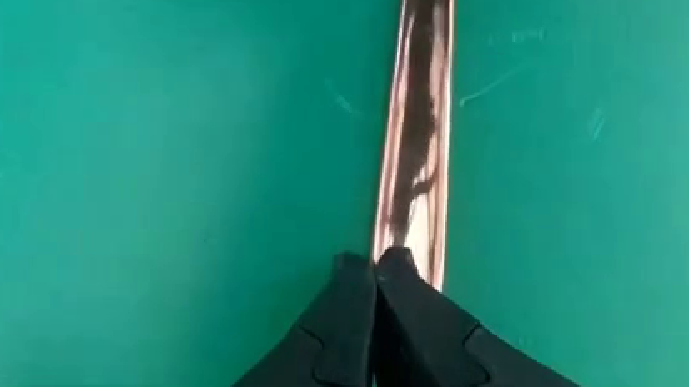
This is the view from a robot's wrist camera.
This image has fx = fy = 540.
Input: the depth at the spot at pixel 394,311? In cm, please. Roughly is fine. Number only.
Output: 8
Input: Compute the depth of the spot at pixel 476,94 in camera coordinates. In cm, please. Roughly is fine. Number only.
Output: 11
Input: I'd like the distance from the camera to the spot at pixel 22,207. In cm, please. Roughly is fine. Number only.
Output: 10
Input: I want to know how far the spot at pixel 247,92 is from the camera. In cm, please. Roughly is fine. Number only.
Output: 11
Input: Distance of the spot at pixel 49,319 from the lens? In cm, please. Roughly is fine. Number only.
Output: 10
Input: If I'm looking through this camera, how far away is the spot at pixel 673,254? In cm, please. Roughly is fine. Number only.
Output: 11
